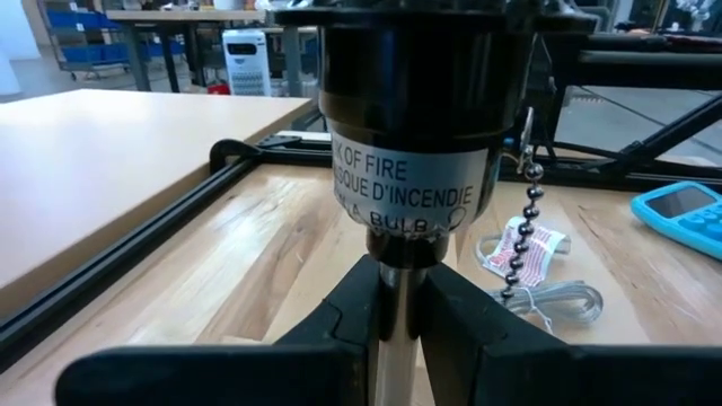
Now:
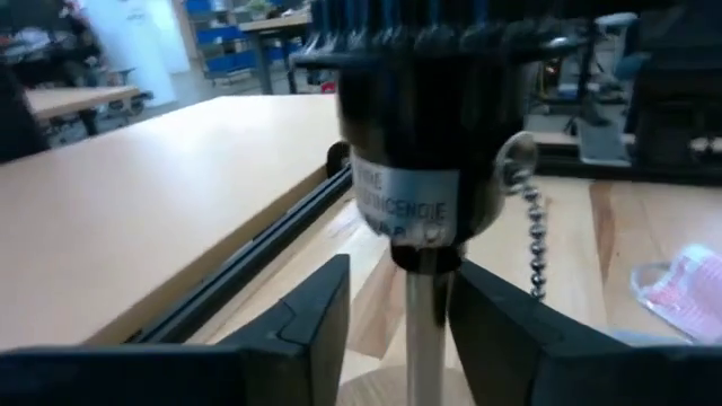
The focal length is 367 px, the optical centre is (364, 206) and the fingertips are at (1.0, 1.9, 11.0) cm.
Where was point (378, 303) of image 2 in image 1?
[259, 291]
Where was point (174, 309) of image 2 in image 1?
[23, 309]
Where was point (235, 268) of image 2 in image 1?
[102, 263]
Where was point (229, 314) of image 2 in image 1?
[94, 312]
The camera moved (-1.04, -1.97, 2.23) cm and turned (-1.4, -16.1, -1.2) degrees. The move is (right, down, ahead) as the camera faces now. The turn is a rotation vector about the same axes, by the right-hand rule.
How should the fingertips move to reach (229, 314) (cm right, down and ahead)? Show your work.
In image 1: (94, 312)
Lens distortion: small
With the camera's turn undone = (94, 312) rotated by (1.4, 16.1, 1.2) degrees = (228, 284)
Shift in y = 284 − 314 = -30 px
Pixels from centre = 284 − 206 = 78 px
Depth = (focal length × move down − pixels from centre × move ahead) ÷ shift = (367 × (-1.97) − 78 × 2.23) ÷ (-30) = (-722.99 − 173.94) ÷ (-30) = -896.93 ÷ (-30) = 29.9 cm
Right of the camera = (x − centre x) × depth ÷ focal length = (229 − 364) × 29.9 ÷ 367 = -11.0 cm
Down from the camera = (y − centre y) × depth ÷ focal length = (314 − 206) × 29.9 ÷ 367 = 8.8 cm
Offset = (right, down, depth) − fingertips = (-11.0, 8.8, 29.9) − (1.0, 1.9, 11.0) = (-12.0, 6.9, 18.9) cm
Is that point where the fingertips would close? no
